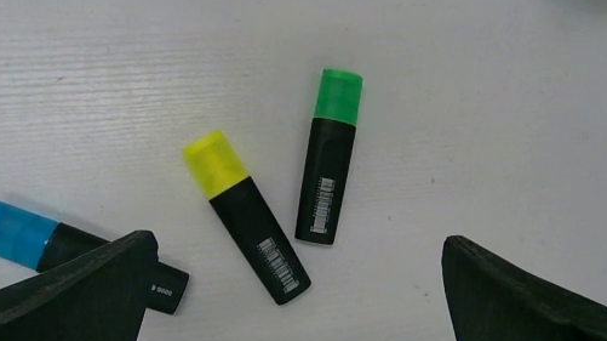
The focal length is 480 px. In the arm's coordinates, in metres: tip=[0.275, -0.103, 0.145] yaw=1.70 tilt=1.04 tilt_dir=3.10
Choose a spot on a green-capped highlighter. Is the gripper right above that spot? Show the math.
Green-capped highlighter: at (333, 129)
Spot straight below the gripper: (245, 246)
Error right in the picture ≈ 0.049 m
Error up in the picture ≈ 0.069 m
Picture right, in the arm's axes = (cos(yaw), sin(yaw)) = (cos(1.70), sin(1.70)) = (-0.129, 0.992)
Picture up, in the arm's axes = (-sin(yaw), cos(yaw)) = (-0.992, -0.129)
Move = error right × picture right + error up × picture up = 0.049 × (-0.129, 0.992) + 0.069 × (-0.992, -0.129) = (-0.075, 0.040) m
Goal = tip + move = (0.275, -0.103) + (-0.075, 0.040) = (0.200, -0.063) m
Length of the move = √((-0.075)² + 0.040²) = 0.085 m
Lined up (within 0.02 m)? 0.085 ≥ 0.02, so no
